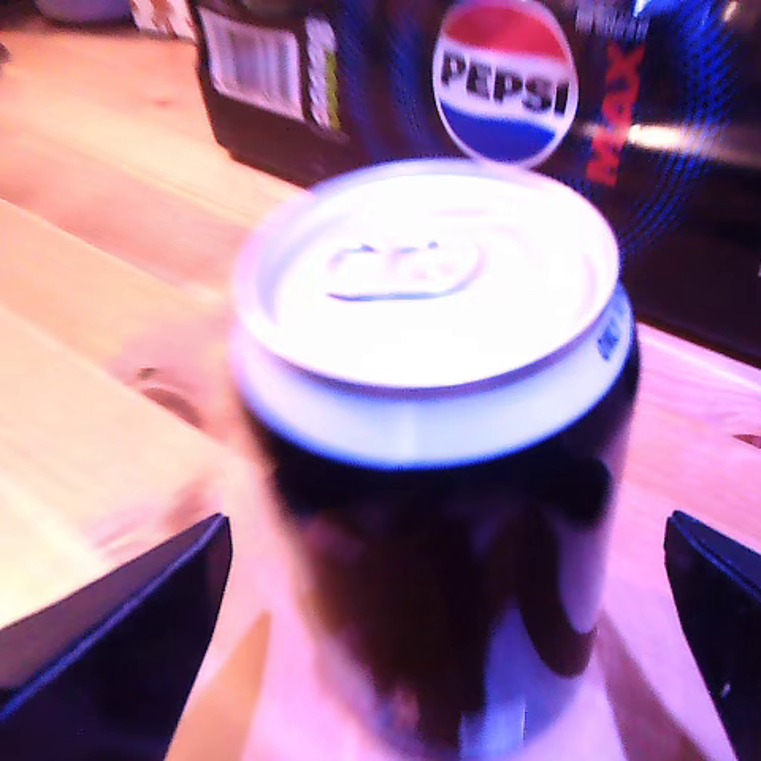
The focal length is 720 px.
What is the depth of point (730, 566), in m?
0.11
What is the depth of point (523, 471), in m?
0.09
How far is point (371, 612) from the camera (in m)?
0.11
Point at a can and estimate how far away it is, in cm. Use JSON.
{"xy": [435, 352], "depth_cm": 8.8}
